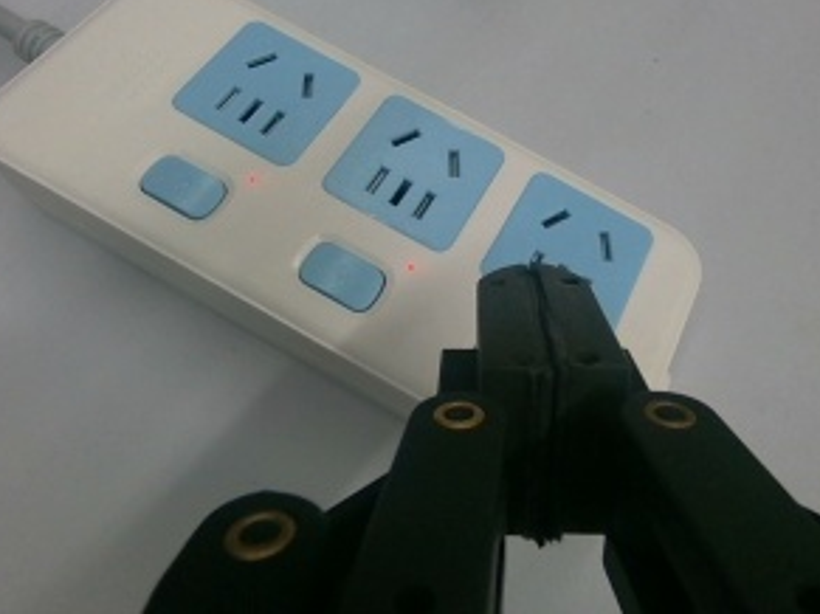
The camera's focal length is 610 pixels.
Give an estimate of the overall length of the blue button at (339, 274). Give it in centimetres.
1.8 cm
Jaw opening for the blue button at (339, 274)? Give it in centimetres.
1.1 cm
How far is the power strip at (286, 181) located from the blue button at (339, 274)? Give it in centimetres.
2.7 cm
